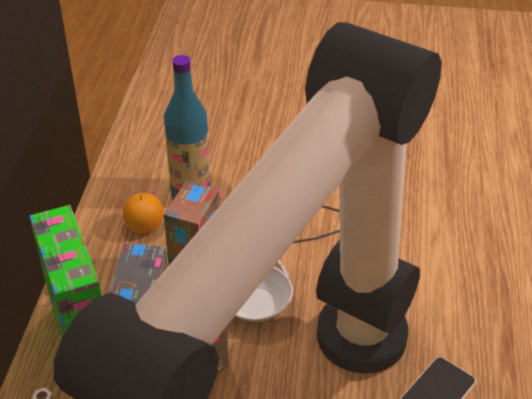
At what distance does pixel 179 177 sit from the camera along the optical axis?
159.2cm

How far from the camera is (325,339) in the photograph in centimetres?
136.9

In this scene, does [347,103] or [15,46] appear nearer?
[347,103]

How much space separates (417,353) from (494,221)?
35.0 centimetres

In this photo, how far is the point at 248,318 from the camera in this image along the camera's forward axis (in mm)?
1396

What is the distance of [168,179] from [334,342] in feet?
1.69

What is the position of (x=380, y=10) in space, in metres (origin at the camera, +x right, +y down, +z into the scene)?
(0.281, -0.465, 2.159)

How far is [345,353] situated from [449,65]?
0.89 m

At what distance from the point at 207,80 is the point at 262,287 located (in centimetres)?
62.5

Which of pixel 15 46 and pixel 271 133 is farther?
pixel 15 46

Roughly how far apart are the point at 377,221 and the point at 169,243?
0.41 metres

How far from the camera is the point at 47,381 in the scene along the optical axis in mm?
1351

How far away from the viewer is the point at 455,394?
1.33 metres

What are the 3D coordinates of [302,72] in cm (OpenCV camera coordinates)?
(8.3, -28.3, 196.1)

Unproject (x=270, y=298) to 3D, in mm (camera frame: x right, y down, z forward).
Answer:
(8, 165, 1471)

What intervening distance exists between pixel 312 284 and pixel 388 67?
2.021 ft

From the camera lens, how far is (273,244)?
35.39 inches

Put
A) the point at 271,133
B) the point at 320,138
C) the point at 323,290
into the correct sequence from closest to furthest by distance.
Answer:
the point at 320,138, the point at 323,290, the point at 271,133

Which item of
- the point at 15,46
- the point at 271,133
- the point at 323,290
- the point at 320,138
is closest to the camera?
the point at 320,138

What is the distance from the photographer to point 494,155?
1.75 metres

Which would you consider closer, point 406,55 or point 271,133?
point 406,55

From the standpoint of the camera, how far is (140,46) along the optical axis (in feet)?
12.18

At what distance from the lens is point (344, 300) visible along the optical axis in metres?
1.29
